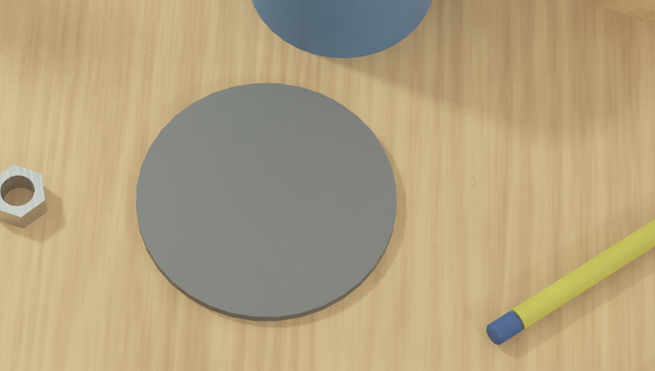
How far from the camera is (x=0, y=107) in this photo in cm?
88.9

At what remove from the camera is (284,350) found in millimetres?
846

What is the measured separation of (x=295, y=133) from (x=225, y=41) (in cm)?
5.1

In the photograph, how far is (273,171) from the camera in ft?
2.869

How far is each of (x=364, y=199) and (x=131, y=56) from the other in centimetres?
11.0

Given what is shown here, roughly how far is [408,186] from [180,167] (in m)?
0.087

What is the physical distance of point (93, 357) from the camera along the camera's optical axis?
0.843 meters

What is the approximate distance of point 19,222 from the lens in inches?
33.90

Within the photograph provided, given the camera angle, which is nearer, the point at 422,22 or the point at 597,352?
the point at 597,352

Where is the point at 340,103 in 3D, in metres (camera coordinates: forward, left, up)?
(0.893, -0.005, 0.032)

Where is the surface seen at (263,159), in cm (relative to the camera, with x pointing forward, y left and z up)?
(87.7, 2.4, 1.0)

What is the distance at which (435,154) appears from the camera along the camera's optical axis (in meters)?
0.884

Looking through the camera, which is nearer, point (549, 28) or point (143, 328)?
point (143, 328)

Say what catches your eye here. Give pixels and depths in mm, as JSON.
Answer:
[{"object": "nut", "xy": [28, 209], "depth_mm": 858}]

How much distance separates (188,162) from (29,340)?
91 millimetres

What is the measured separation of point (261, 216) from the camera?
86.6cm

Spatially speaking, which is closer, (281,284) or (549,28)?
(281,284)

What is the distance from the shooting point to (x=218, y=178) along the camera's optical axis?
0.873 m
